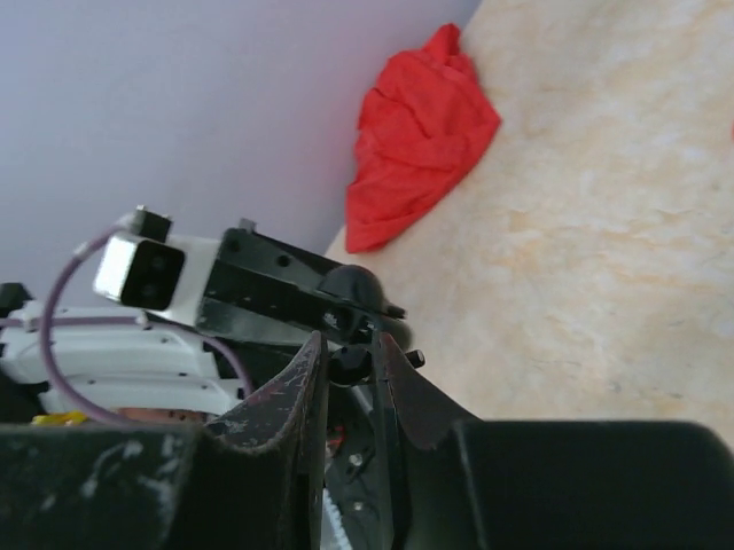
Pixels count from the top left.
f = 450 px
The spot at pixel 549,107 appears at a camera distance of 510 mm.
The spot at pixel 552,136 is at a depth of 493 mm.
The image puts the spot at pixel 61,237 at a depth of 672 mm.
From the viewpoint of this photo, the spot at pixel 418,64 is 662 mm away.
